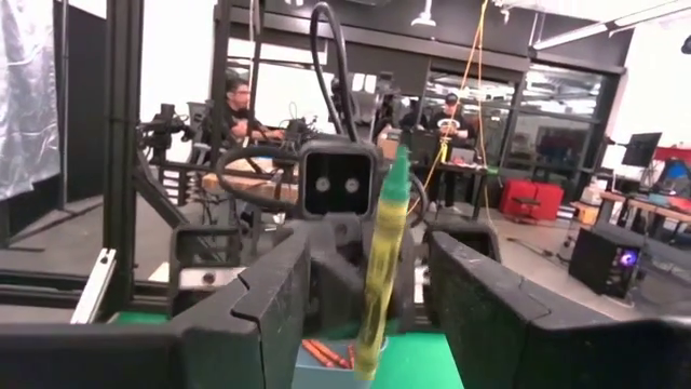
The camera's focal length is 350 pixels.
### In the gripper's frame, what is the left/right and up/down move toward the crayon at <384, 249>?
0.2 cm to the right / 0.4 cm up.

